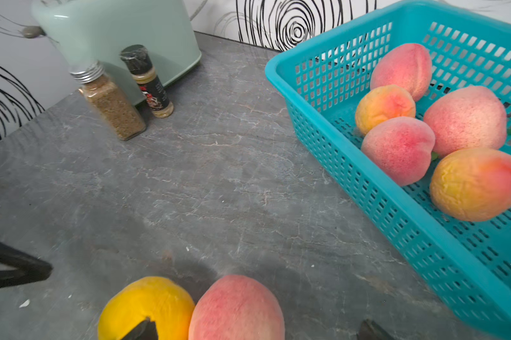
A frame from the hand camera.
Question: Should the arm shift up or down, in the image from its camera, to be aimed at the pink-red toy peach at (236, 322)?
Answer: Down.

Question: Tell me whether the pink-red toy peach at (236, 322) sits left of the fingers.
Answer: Yes.

Question: How far must I push the gripper forward so the fingertips line up with the pink-red toy peach at (236, 322)?
Answer: 35 mm.

